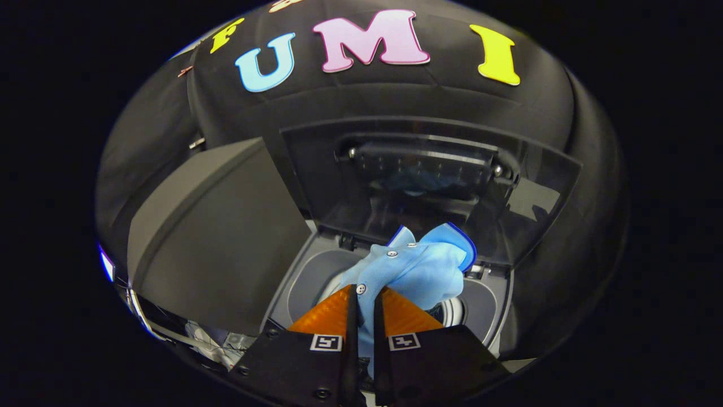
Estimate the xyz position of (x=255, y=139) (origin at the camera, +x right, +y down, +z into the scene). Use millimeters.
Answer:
(-177, -122, 231)

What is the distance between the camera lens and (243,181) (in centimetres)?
21.9

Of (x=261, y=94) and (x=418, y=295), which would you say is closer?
(x=418, y=295)

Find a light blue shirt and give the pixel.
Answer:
(415, 271)

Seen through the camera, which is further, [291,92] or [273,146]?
[273,146]

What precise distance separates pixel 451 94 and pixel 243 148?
24.45 inches

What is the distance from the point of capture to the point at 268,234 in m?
0.277

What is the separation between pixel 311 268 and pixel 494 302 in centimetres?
34.5

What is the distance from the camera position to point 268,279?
0.896 ft

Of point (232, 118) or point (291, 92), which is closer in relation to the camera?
point (291, 92)

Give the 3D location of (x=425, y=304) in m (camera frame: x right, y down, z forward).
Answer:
(0.048, 0.092, 0.123)

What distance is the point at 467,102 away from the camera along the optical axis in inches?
17.61

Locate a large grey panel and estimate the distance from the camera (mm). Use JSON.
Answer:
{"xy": [214, 237], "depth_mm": 179}

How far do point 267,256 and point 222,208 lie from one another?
0.429 feet

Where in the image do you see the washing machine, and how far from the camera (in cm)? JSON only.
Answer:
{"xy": [317, 277], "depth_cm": 34.7}

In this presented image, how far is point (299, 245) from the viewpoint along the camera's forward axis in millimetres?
355

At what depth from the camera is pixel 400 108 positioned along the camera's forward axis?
0.541 m

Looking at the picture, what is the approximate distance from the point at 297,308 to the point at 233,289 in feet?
0.433

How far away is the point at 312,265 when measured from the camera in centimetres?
33.4

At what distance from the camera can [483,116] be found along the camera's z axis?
1.527ft
